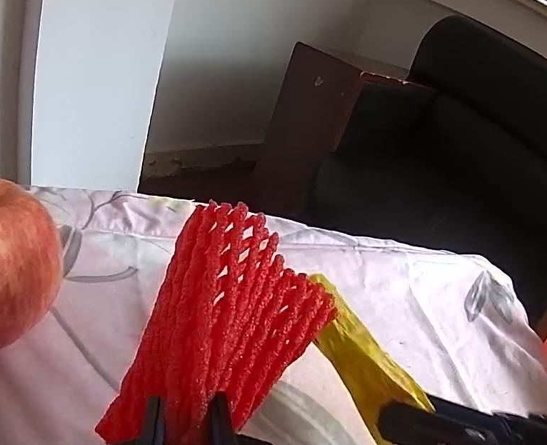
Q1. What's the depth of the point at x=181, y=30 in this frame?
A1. Approx. 1113 millimetres

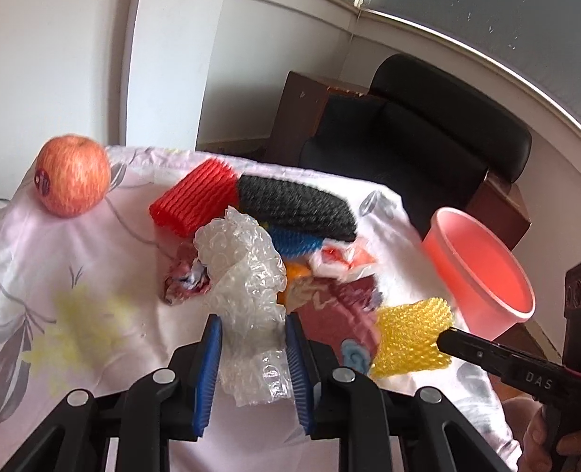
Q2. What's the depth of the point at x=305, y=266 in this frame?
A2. Approx. 243 millimetres

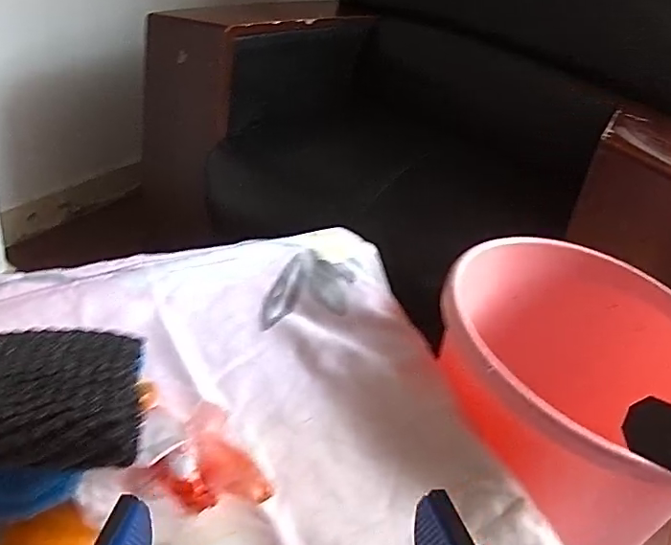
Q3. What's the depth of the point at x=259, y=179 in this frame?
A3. Approx. 879 millimetres

